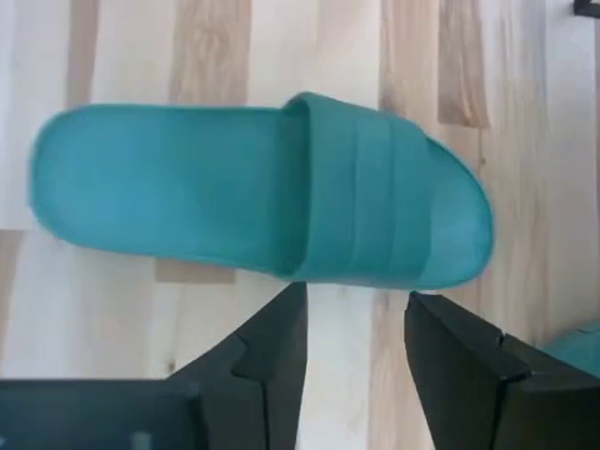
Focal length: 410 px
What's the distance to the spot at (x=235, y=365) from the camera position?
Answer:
6.2 cm
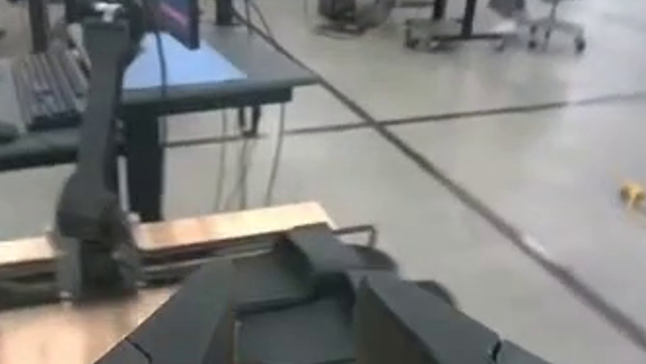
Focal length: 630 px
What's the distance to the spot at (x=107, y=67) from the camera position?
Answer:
78.4 cm
